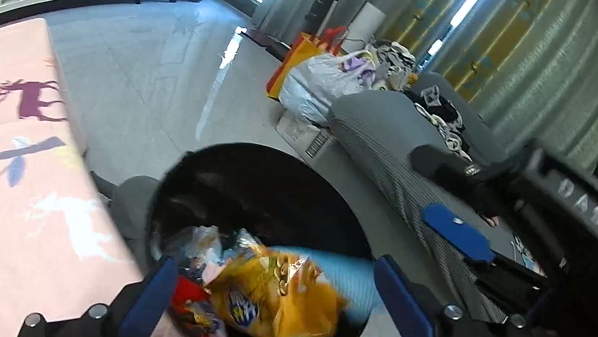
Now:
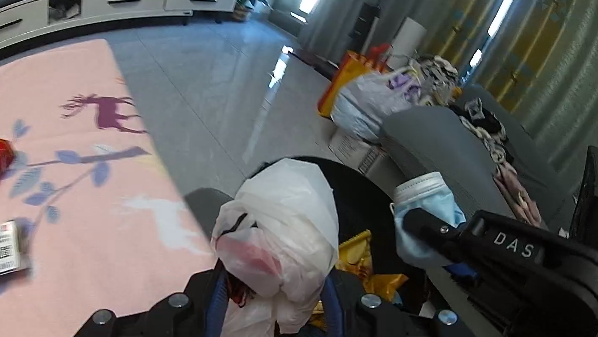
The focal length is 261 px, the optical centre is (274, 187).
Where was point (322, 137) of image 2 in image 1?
[269, 119]
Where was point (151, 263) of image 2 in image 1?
[62, 274]
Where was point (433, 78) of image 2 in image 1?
[389, 64]
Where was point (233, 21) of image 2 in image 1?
[187, 0]
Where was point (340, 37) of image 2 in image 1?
[296, 18]
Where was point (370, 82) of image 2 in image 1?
[322, 64]
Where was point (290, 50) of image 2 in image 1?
[243, 31]
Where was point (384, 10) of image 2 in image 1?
out of view
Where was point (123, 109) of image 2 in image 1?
[46, 95]
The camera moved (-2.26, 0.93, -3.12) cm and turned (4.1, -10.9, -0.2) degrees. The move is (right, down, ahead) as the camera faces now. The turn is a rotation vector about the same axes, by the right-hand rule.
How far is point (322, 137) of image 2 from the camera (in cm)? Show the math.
Same point in image 1: (269, 119)
Lens distortion: small
Corrected for the turn = (269, 119) rotated by (-4.1, 10.9, 0.2) degrees = (319, 138)
Parallax in x = 319 - 322 = -3 px, too small to triangulate
Estimated depth ≈ 115.4 cm
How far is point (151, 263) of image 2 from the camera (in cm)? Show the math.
Same point in image 1: (62, 274)
Lens distortion: too large to triangulate
Estimated depth ≈ 17.2 cm
